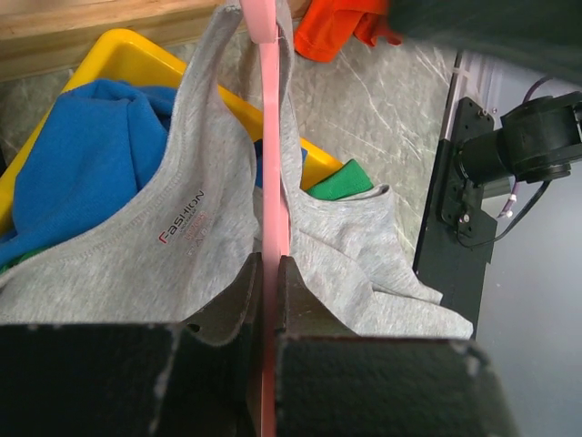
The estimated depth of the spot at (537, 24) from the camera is 93 mm.
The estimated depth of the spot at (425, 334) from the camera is 342 mm.
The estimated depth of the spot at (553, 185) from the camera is 587 mm.
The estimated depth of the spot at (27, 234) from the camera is 193 mm.
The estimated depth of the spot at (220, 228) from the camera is 234 mm.
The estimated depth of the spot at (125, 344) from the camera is 33 mm.
